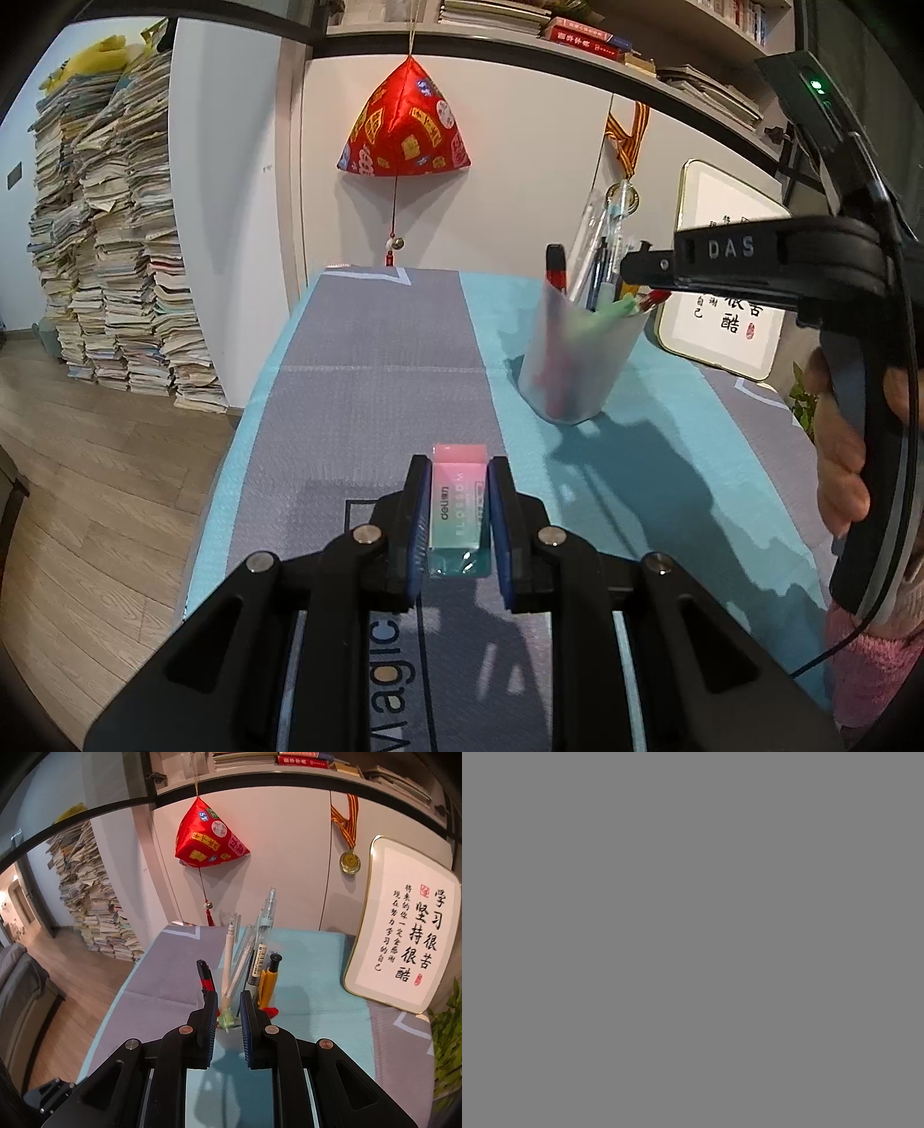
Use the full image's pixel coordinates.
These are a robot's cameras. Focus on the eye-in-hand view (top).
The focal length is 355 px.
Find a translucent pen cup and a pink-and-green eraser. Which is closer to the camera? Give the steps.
Translucent pen cup: at (578, 359), depth ≈ 21.6 cm
Pink-and-green eraser: at (458, 509), depth ≈ 10.7 cm
Comparison: 10.7 < 21.6
Closer: pink-and-green eraser
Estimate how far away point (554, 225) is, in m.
0.594
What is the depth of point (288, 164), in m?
0.468
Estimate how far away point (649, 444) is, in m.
0.247
